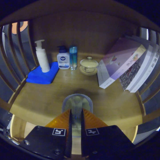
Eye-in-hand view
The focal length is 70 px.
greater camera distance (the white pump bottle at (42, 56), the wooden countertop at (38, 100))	The white pump bottle
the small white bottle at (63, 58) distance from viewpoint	12.2 inches
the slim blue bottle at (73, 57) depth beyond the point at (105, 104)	3.5 inches
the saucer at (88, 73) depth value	12.7 inches
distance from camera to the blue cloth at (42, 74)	11.5 inches
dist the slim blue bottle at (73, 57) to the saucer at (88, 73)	4.4 inches
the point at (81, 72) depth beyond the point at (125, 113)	6.1 inches
